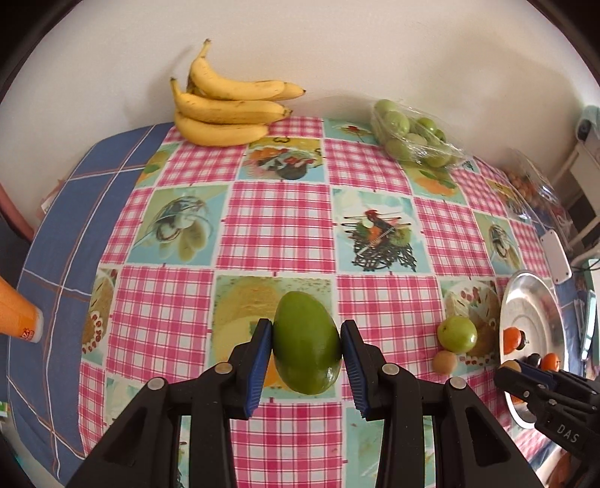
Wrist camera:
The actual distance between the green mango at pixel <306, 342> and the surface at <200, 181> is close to 272 mm.
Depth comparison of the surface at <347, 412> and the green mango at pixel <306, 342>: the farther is the surface at <347, 412>.
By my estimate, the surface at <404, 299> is 231 mm from the camera.
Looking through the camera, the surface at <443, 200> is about 310 mm away.
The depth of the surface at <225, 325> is 204 mm.
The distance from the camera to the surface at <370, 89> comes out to 336 mm.
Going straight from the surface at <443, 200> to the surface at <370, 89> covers 254 mm.
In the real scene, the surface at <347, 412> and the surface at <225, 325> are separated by 140 mm, point to point.
